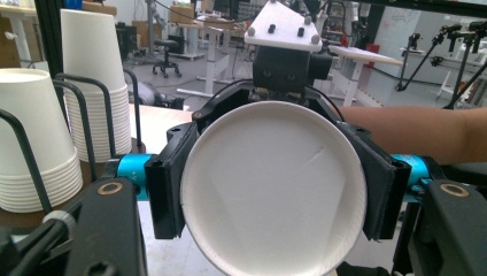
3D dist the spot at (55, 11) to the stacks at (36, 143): 115 cm
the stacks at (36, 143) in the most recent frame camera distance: 23 cm
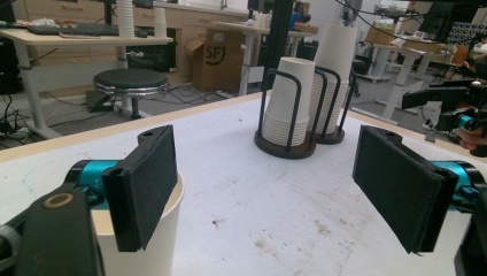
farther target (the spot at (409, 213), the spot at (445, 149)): the spot at (445, 149)
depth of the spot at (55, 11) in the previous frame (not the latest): 105 cm
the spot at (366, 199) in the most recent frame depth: 33 cm
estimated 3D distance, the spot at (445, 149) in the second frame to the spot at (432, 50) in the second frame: 213 cm
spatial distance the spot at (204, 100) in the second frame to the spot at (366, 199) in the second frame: 229 cm
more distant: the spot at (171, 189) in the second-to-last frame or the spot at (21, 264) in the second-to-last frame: the spot at (171, 189) in the second-to-last frame
